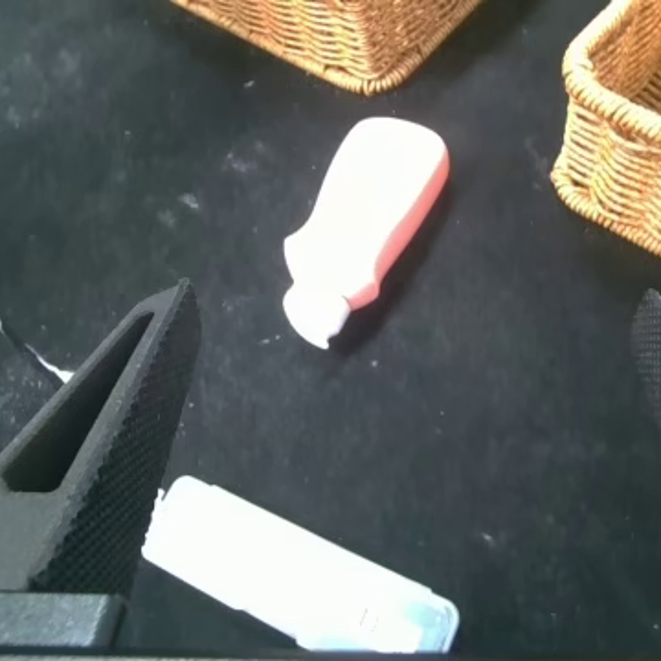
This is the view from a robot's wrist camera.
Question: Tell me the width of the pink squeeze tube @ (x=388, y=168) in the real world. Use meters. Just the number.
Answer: 0.047

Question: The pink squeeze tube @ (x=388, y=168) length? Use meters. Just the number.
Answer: 0.113

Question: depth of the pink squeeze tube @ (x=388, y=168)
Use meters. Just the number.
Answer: 0.280

